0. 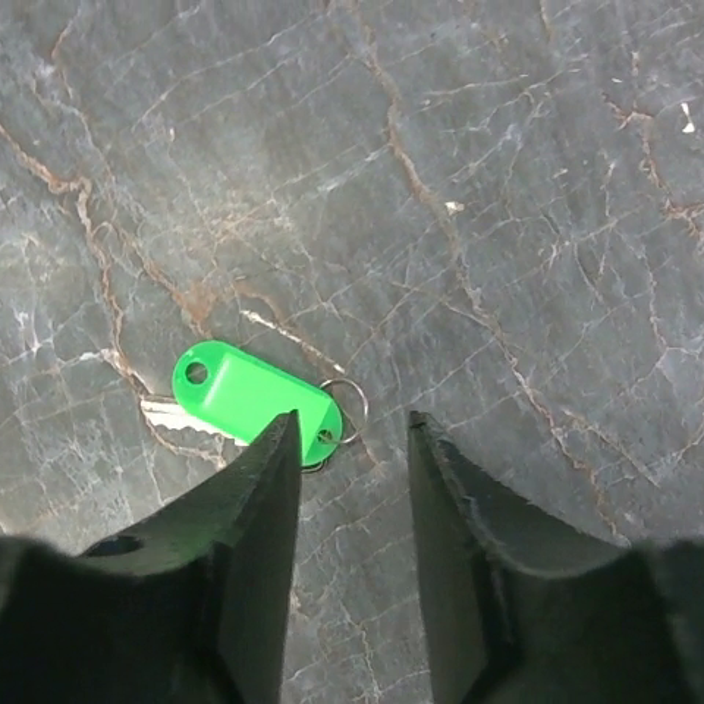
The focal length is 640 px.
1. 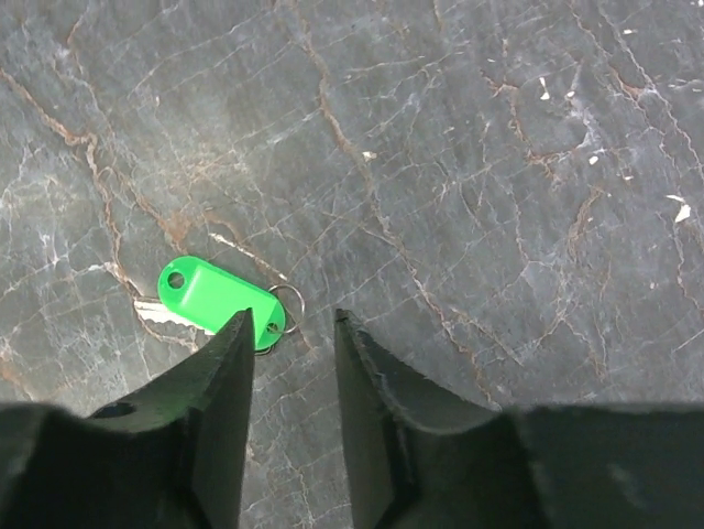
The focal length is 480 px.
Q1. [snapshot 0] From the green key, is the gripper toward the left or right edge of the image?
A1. Right.

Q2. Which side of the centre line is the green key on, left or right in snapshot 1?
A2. Left.

